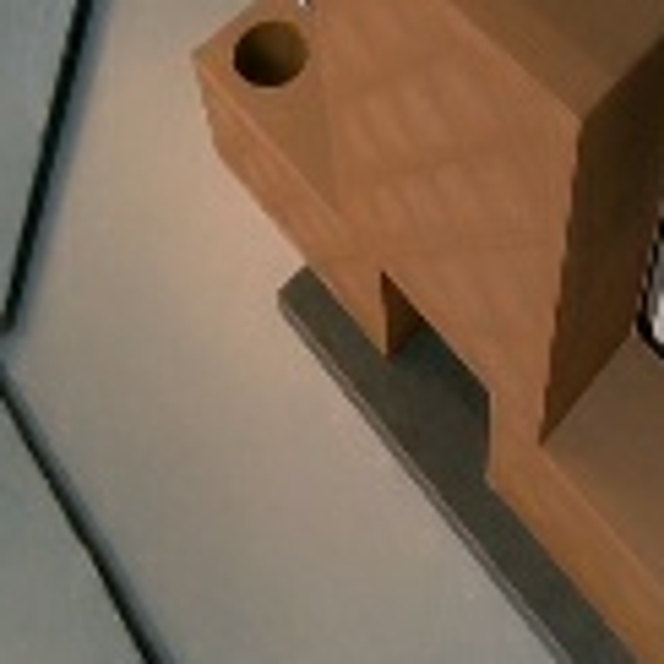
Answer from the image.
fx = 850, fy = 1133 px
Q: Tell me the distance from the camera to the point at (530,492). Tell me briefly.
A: It's 178 millimeters away.
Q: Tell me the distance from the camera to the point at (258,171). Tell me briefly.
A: It's 223 millimeters away.
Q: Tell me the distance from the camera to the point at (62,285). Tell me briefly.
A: It's 358 millimeters away.
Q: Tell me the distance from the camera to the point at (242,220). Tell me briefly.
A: It's 288 millimeters away.
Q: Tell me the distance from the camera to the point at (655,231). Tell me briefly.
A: It's 152 millimeters away.
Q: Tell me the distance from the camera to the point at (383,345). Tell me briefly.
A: It's 209 millimeters away.
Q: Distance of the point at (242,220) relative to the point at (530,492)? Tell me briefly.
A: approx 141 millimeters
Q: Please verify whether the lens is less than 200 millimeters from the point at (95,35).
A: No
